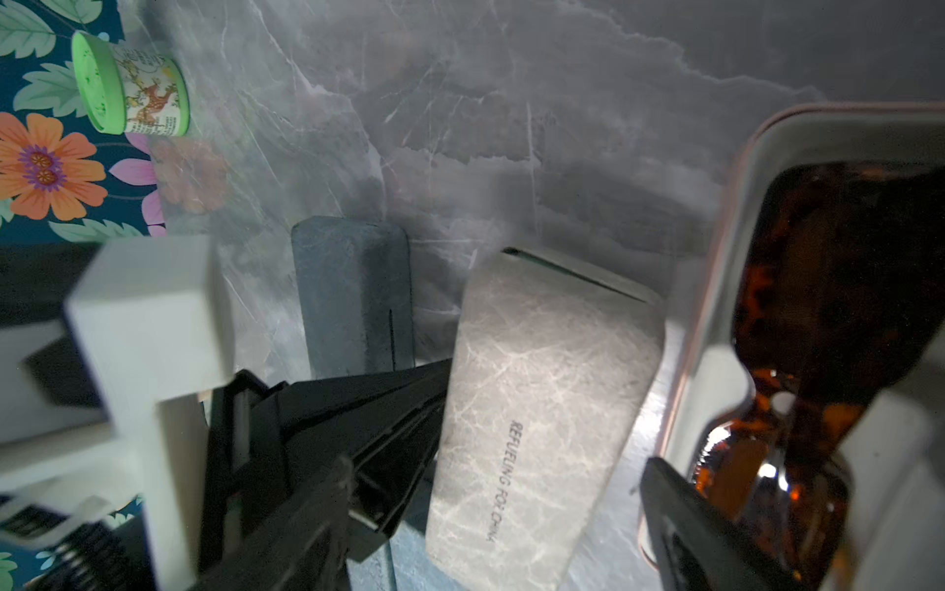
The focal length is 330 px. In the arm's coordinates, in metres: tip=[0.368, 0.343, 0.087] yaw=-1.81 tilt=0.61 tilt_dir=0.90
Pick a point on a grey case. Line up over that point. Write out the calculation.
Grey case: pixel (559, 341)
Where the gripper would land: (516, 437)
Offset right in the image ≈ 0.014 m
Offset up in the image ≈ 0.035 m
Image right, in the arm's axes = (cos(yaw), sin(yaw)) = (cos(-1.81), sin(-1.81)) = (-0.237, -0.972)
Image up, in the arm's axes = (-sin(yaw), cos(yaw)) = (0.972, -0.237)
Move = offset right * image right + offset up * image up = 0.014 * (-0.237, -0.972) + 0.035 * (0.972, -0.237) = (0.031, -0.022) m
Goal = tip + move = (0.368, 0.343) + (0.031, -0.022) = (0.399, 0.321) m
Distance to move = sqrt(0.031^2 + (-0.022)^2) = 0.038 m
Already lined up (within 0.02 m)? 0.038 >= 0.02, so no
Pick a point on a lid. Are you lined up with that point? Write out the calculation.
Lid: pixel (93, 62)
Where the gripper would land: (516, 437)
Offset right in the image ≈ -0.358 m
Offset up in the image ≈ 0.171 m
Image right, in the arm's axes = (cos(yaw), sin(yaw)) = (cos(-1.81), sin(-1.81)) = (-0.237, -0.972)
Image up, in the arm's axes = (-sin(yaw), cos(yaw)) = (0.972, -0.237)
Move = offset right * image right + offset up * image up = -0.358 * (-0.237, -0.972) + 0.171 * (0.972, -0.237) = (0.251, 0.307) m
Goal = tip + move = (0.368, 0.343) + (0.251, 0.307) = (0.619, 0.650) m
Distance to move = sqrt(0.251^2 + 0.307^2) = 0.397 m
Lined up (within 0.02 m)? 0.397 >= 0.02, so no
